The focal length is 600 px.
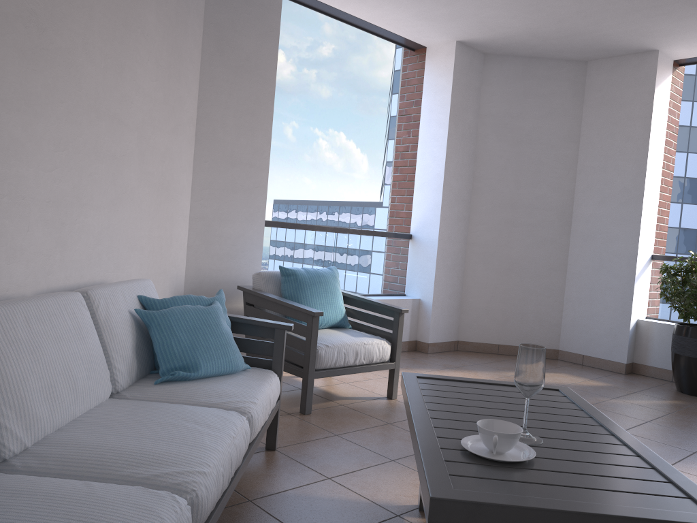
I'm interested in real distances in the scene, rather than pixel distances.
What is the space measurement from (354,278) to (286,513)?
10.8ft

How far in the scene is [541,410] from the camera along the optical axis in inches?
85.2

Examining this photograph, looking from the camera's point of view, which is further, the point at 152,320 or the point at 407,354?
the point at 407,354

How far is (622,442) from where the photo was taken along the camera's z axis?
187cm

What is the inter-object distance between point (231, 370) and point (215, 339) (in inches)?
5.8

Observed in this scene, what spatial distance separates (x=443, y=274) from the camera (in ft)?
18.7

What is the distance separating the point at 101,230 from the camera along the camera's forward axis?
2632mm

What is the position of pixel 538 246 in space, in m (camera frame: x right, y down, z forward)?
(1.85, -0.15, 5.89)

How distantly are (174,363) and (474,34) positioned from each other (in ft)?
13.9

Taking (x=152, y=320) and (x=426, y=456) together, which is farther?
(x=152, y=320)

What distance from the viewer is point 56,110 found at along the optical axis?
7.19ft

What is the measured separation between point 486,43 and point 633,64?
4.40 feet

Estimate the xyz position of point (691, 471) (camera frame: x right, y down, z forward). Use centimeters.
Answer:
(172, 106, 304)

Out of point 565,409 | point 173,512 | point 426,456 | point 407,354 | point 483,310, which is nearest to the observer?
point 173,512

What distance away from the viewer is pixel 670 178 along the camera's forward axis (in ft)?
18.9

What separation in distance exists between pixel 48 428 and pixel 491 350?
15.8ft

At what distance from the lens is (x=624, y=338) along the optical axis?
546 cm

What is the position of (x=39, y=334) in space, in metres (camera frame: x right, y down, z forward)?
(-0.90, 0.21, 1.76)

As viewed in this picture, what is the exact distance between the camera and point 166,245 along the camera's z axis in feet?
11.4

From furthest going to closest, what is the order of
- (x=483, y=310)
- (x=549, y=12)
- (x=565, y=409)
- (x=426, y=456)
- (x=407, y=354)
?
(x=483, y=310) → (x=407, y=354) → (x=549, y=12) → (x=565, y=409) → (x=426, y=456)

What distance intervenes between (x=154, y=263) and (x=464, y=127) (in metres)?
3.48

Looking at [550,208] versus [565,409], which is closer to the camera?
[565,409]

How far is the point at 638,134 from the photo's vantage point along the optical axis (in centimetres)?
543
